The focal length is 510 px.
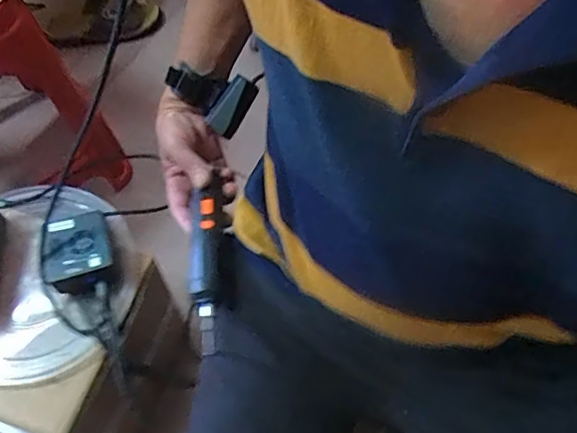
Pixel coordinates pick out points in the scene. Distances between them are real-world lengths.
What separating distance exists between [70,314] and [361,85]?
1.537 ft

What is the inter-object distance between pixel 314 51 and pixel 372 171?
0.255 feet

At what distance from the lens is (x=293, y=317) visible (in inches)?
19.50

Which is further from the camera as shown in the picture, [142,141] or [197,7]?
[142,141]

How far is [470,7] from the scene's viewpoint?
208 millimetres

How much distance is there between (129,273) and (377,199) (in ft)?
1.28

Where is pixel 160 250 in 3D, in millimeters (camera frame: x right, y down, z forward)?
(-224, 60, 891)

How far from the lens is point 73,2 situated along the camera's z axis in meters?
1.12

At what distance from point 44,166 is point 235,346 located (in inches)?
28.20

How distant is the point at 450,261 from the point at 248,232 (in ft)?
0.76

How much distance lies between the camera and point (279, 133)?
0.37 m

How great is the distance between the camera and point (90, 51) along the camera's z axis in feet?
3.52

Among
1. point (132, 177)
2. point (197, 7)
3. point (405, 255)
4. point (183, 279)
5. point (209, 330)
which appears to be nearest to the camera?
point (405, 255)

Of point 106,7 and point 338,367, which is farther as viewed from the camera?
point 106,7

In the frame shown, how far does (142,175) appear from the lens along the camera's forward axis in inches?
40.28

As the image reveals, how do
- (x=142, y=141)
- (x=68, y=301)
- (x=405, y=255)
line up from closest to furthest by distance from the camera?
(x=405, y=255) → (x=68, y=301) → (x=142, y=141)

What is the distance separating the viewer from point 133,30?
1086 mm

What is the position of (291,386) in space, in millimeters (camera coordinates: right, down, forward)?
(3, 162, 486)

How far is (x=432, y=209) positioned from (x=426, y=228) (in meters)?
0.02

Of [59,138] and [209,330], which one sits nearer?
[209,330]

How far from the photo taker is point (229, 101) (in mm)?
570

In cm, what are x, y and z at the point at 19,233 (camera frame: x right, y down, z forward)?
(-32.8, 2.1, 62.0)

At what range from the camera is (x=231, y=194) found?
22.97 inches
